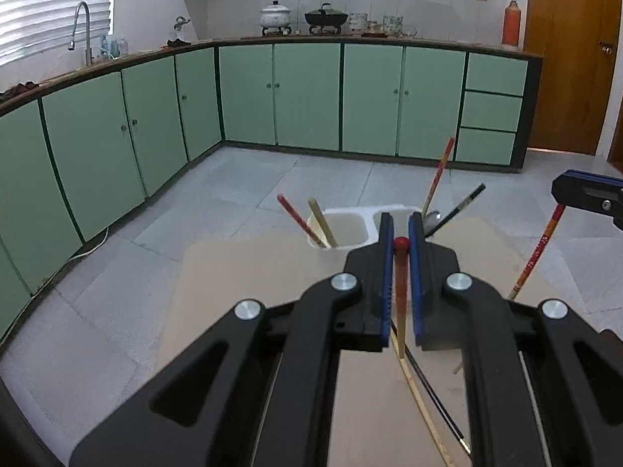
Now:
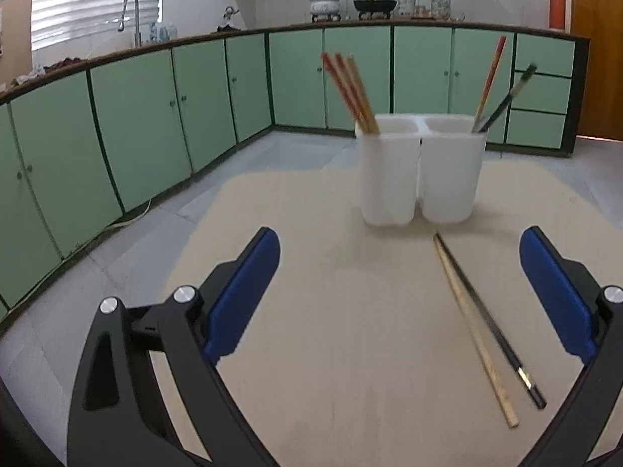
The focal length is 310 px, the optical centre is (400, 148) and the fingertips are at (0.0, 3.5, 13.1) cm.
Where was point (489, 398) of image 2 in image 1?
[438, 462]
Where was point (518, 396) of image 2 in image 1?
[461, 459]
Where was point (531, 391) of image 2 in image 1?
[470, 455]
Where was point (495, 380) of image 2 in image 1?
[442, 449]
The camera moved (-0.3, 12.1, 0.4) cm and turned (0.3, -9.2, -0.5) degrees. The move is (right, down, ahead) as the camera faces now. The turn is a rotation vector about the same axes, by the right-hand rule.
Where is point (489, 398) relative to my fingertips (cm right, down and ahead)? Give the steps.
Match in image 1: (438, 462)
Lens distortion: too large to triangulate
Estimated depth ~ 16.3 cm
Right of the camera ~ 6.5 cm
Down from the camera ~ 18.2 cm
Offset = (right, down, depth) - fingertips = (6.5, 18.2, 16.3) - (0.0, 3.5, 13.1) = (6.5, 14.7, 3.2) cm
Would the fingertips close on that exact spot? no
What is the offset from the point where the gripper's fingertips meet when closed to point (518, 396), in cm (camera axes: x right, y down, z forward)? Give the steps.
Match in image 1: (461, 459)
Lens distortion: too large to triangulate
Estimated depth ~ 16.0 cm
Right of the camera ~ 8.7 cm
Down from the camera ~ 18.3 cm
Offset = (right, down, depth) - fingertips = (8.7, 18.3, 16.0) - (0.0, 3.5, 13.1) = (8.7, 14.8, 2.9) cm
Would the fingertips close on that exact spot? no
